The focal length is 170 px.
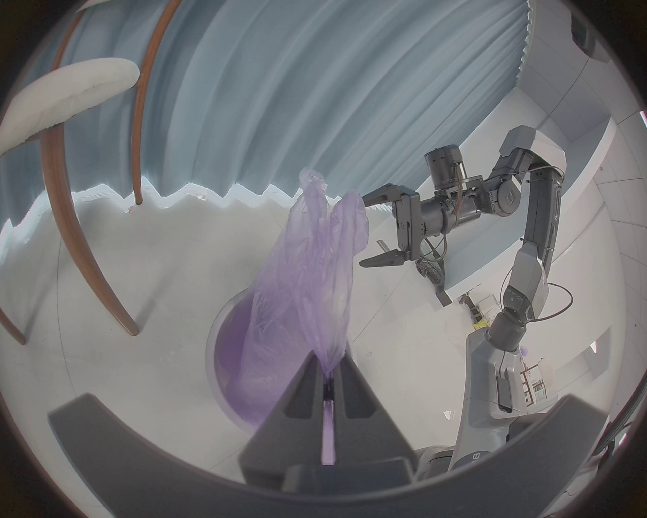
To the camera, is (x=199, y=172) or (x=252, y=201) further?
(x=252, y=201)

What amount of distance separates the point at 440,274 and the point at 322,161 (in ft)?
5.140

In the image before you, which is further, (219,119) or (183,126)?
(219,119)

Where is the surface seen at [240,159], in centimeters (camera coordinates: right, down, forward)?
(-29.6, -36.0, 53.8)

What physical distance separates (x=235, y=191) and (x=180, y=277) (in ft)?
1.568

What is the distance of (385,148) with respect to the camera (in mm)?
1045

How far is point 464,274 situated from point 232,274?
1777mm

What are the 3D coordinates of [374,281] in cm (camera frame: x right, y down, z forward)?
(27.9, 11.9, 92.7)

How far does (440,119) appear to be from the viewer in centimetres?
102.3

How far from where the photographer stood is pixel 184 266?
16.05 inches

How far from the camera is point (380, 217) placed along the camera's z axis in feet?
5.803

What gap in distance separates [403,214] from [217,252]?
1.720 ft

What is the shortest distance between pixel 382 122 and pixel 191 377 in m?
1.305

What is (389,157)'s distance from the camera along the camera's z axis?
1.176 meters

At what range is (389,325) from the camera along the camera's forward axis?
774mm

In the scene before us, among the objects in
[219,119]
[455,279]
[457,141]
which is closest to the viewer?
[219,119]

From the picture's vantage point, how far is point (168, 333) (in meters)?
0.297

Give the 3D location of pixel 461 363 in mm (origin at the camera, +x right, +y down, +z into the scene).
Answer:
(1068, 800, 1000)

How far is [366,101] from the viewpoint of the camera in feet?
2.121

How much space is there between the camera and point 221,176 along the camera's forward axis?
54.6cm

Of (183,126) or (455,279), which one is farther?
(455,279)

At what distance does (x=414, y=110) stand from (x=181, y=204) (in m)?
1.349

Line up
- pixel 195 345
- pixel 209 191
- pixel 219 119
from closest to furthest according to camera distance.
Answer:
pixel 195 345, pixel 219 119, pixel 209 191
